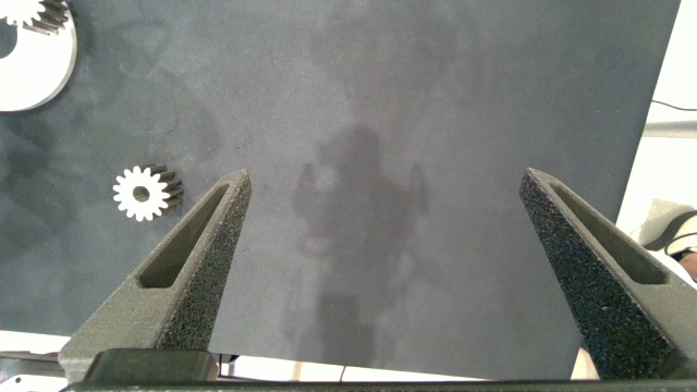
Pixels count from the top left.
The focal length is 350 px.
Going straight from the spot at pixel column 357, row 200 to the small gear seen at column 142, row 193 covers 0.204 m.
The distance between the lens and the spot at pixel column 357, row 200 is 0.357 m.
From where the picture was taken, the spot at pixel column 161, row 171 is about 0.341 m away.
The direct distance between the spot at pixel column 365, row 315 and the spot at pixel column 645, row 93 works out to 0.357 m.
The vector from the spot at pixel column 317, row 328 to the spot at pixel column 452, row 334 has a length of 0.148 m.
